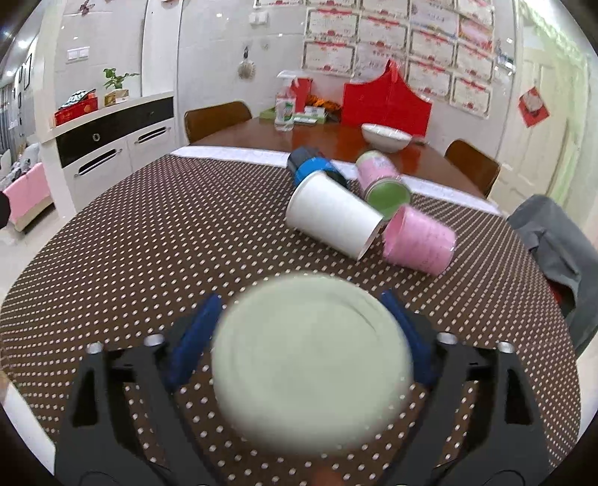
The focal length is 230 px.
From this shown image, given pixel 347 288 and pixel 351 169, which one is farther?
pixel 351 169

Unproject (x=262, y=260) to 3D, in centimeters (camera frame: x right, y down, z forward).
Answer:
(-3.9, 3.1, 23.8)

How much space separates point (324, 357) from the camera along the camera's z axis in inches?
2.81

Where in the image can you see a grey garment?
(557, 247)

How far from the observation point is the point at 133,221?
267 mm

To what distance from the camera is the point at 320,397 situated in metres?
0.060

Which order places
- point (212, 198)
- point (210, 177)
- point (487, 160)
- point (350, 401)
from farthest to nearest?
point (487, 160)
point (210, 177)
point (212, 198)
point (350, 401)

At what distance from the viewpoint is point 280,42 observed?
946 millimetres

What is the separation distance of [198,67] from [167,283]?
149.0cm

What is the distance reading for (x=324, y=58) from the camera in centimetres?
96.8

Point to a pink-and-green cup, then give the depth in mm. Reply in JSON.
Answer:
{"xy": [383, 183], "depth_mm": 283}

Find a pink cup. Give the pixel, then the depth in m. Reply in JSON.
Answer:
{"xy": [420, 241], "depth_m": 0.209}

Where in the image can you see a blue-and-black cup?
(312,166)

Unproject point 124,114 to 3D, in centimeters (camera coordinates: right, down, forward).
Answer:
(-95.0, -62.8, 85.3)

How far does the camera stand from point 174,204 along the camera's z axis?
0.311m

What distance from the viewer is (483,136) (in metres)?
0.968

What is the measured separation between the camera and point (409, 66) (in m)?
0.886

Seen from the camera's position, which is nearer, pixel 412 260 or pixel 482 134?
pixel 412 260

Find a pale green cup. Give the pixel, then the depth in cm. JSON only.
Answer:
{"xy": [312, 365], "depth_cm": 6.9}

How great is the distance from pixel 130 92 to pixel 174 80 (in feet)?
1.228

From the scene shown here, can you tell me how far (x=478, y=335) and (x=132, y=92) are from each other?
2.008 m

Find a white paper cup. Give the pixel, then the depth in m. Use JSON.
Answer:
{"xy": [332, 215], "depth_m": 0.232}

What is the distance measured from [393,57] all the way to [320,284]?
4.292ft
